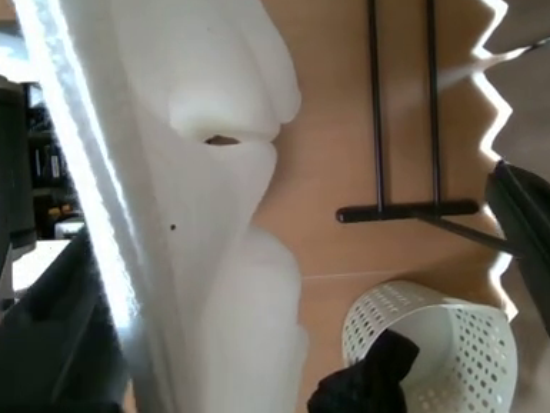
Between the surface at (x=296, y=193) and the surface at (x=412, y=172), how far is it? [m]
0.33
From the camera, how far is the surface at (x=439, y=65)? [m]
1.26
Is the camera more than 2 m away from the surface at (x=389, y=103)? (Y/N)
N
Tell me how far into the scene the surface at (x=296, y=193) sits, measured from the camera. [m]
1.28
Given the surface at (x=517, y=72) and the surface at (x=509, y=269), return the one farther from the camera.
surface at (x=509, y=269)
